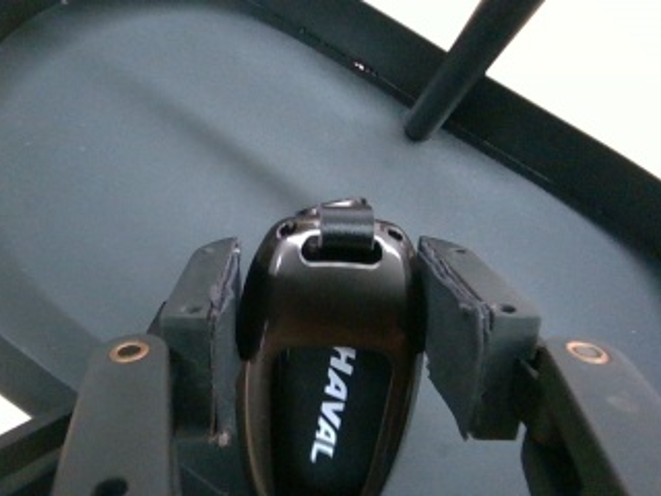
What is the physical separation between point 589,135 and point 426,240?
0.08 meters

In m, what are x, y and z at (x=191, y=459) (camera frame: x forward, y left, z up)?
(0.130, 0.042, -0.063)

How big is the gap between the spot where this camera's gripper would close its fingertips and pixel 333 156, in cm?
6.4

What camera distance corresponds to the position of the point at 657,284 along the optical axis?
0.548ft

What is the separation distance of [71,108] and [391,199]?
121mm

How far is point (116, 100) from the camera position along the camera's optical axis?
0.16 metres

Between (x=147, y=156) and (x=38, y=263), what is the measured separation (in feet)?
0.17

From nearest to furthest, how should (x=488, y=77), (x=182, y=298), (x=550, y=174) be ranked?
(x=182, y=298) < (x=488, y=77) < (x=550, y=174)

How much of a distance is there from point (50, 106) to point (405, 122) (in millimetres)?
129

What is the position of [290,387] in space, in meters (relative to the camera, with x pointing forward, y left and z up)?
(0.089, 0.008, -0.028)

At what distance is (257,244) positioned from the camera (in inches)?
6.11

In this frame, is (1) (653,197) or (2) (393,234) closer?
(2) (393,234)

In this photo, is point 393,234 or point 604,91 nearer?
point 393,234

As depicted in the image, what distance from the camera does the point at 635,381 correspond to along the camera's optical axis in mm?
65

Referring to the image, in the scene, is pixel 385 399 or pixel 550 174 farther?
pixel 550 174

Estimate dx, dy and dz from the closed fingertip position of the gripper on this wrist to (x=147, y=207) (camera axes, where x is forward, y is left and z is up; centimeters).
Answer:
(4.0, 6.3, 2.1)

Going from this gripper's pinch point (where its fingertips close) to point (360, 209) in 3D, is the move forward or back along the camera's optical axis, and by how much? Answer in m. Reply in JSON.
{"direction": "back", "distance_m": 0.020}

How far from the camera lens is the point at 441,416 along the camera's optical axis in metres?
0.15

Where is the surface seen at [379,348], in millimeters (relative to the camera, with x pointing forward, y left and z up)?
(89, -9, -20)

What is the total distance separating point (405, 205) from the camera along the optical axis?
0.16m

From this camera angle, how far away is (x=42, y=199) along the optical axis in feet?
0.49

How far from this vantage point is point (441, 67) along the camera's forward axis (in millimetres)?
130

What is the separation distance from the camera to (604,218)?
0.546 feet

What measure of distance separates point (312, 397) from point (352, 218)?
0.04 meters

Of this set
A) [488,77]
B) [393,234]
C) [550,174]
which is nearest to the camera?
[393,234]

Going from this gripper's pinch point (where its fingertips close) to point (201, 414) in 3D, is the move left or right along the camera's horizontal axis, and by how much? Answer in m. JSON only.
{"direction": "left", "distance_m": 0.020}

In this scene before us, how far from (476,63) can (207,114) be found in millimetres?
92
